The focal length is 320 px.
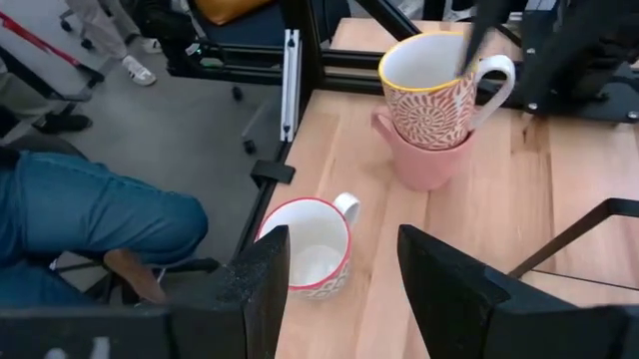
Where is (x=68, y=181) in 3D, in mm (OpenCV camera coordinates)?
(-495, 3, 639)

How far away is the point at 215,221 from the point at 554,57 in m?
1.337

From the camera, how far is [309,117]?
0.495m

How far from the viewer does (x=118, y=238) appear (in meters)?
0.665

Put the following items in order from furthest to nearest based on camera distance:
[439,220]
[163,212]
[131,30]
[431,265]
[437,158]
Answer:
[131,30]
[163,212]
[439,220]
[437,158]
[431,265]

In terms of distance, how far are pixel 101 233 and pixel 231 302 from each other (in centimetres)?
72.8

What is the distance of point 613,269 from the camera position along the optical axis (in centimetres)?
32.7

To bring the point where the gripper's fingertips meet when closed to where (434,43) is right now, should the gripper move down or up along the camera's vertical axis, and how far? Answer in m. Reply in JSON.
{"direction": "up", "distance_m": 0.144}

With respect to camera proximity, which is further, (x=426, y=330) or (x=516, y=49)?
(x=516, y=49)

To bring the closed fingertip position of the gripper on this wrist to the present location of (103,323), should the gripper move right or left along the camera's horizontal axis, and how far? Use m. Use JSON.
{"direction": "left", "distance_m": 0.034}

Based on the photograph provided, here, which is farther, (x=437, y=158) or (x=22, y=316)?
(x=437, y=158)

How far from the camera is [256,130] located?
1.567m

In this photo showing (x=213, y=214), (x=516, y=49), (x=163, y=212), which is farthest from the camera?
(x=213, y=214)

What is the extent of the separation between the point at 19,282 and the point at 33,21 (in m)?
2.254

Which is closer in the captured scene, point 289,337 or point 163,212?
point 289,337

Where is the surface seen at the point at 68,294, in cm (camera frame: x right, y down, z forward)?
(-52.5, 24.3, 67.8)

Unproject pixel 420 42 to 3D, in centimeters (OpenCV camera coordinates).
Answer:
(9.7, -12.8, 29.7)

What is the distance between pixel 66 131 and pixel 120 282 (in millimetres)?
1115

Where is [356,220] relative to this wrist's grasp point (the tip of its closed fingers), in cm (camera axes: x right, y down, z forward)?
(4.0, 3.1, 28.9)

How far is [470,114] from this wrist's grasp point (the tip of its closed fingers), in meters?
0.253

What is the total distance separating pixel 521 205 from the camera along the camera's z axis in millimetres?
375

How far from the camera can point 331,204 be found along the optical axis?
29.5cm

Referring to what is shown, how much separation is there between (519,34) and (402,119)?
34.1cm

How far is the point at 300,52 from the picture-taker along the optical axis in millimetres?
459

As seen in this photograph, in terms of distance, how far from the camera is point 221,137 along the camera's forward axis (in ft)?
5.192

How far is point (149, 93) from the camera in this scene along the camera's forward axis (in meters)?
1.847

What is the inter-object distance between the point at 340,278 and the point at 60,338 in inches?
10.93
